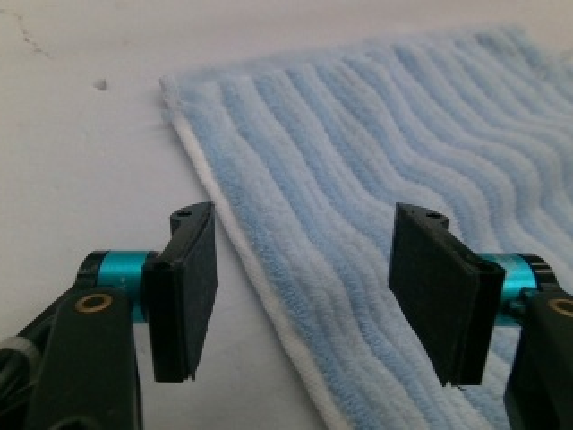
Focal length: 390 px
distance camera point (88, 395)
4.8 centimetres
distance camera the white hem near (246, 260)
13.2 centimetres
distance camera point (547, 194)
19.1 centimetres
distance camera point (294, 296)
12.9 centimetres
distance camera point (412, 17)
26.9 centimetres
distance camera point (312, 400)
11.2 centimetres
